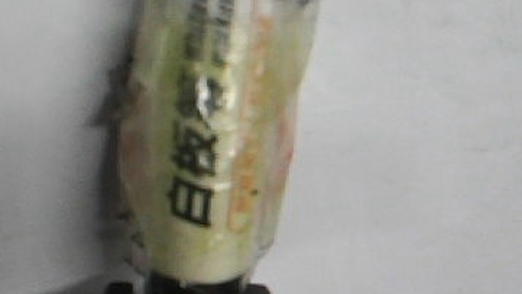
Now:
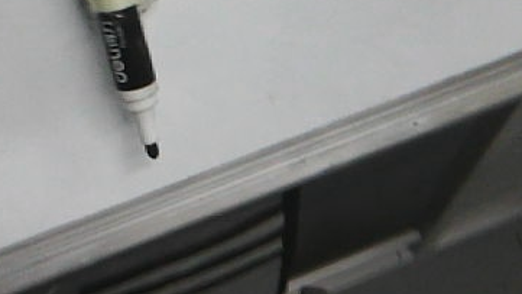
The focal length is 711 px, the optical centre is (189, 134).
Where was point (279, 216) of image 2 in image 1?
out of view
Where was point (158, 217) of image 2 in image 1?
out of view
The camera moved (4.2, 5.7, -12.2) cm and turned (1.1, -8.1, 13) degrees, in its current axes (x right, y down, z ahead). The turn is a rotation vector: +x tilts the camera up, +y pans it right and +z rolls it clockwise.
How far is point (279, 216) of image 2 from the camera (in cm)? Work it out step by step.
Same point in image 1: out of view, so can't triangulate
Depth ~ 45.1 cm
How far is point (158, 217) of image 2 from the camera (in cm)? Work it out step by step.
Same point in image 1: out of view, so can't triangulate
Depth ~ 28.8 cm
